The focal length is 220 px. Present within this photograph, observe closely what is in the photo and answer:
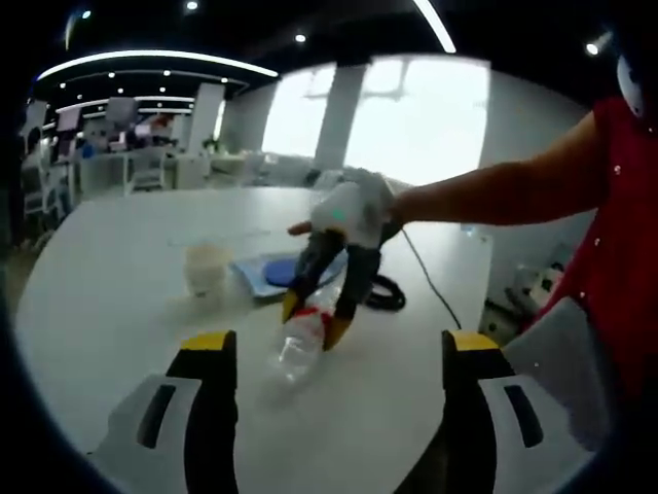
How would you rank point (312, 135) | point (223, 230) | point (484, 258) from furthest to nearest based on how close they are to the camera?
1. point (312, 135)
2. point (484, 258)
3. point (223, 230)

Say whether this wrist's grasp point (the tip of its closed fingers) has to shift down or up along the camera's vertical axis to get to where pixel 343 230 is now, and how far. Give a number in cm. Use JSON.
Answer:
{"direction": "up", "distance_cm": 6.1}

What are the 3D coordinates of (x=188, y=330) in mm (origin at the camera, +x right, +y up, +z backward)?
(-198, -118, -221)

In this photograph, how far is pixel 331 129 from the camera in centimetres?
303.3

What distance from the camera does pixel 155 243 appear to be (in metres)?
0.376

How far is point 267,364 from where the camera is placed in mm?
220

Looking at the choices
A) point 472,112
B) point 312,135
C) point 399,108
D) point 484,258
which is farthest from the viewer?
point 312,135

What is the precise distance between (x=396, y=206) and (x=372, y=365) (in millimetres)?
216

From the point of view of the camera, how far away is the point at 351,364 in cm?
24.8

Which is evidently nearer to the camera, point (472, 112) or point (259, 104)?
point (472, 112)

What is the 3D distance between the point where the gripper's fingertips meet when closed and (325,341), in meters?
0.127

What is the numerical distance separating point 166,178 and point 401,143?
314.3 centimetres

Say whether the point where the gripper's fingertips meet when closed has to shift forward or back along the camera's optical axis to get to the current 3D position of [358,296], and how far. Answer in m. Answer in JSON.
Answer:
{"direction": "forward", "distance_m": 0.113}

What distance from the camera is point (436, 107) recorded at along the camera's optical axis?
2004 mm

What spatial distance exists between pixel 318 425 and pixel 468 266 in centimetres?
74.8

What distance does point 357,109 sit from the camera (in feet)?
8.835

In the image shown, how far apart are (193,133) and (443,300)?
594.1cm

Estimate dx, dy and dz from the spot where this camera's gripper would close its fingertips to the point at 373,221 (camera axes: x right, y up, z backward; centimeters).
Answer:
(3.7, 7.0, -8.5)

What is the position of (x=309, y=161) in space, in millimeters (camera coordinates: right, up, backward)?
(-359, 1021, -2622)

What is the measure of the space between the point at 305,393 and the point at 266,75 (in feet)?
18.548

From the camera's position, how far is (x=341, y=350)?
27.1 cm

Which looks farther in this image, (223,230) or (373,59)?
(373,59)

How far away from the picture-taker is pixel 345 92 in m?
2.751

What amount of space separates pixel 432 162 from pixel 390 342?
238.0 cm

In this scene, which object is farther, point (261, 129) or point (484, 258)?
point (261, 129)

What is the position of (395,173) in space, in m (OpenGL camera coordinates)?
(0.700, 0.840, -2.534)

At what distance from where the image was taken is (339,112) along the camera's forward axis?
9.465 ft
